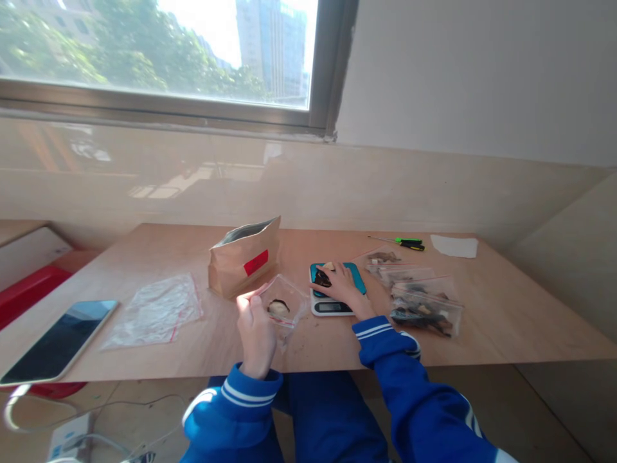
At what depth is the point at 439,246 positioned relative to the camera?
698 millimetres

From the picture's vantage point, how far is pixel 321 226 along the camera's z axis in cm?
74.9

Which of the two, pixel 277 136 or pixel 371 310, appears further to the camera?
pixel 277 136

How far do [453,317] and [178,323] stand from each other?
0.571m

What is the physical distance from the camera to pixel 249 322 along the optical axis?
29.1 cm

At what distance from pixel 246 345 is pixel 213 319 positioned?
18.9 cm

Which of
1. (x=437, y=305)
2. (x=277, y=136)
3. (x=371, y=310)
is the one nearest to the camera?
(x=371, y=310)

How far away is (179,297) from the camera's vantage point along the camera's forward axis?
469 mm

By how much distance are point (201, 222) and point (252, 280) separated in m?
0.360

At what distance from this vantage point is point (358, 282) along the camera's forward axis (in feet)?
1.604

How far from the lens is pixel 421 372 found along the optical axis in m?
0.276

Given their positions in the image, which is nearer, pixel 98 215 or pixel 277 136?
pixel 277 136

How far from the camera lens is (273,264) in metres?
0.592

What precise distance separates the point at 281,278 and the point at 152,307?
29.3cm

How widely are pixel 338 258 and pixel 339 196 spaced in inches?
10.20

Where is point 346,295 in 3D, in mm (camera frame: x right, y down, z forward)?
(78, 176, 418)

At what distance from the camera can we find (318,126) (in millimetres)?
518

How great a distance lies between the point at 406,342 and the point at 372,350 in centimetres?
6.0

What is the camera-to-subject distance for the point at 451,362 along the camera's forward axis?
1.233 ft

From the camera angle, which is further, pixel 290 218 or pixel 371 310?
pixel 290 218

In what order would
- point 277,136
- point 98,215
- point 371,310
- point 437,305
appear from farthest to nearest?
point 98,215 → point 277,136 → point 437,305 → point 371,310

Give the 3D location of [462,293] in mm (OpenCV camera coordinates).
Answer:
(411, 219, 521)

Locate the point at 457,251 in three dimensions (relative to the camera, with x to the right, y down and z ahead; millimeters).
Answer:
(511, 91, 672)
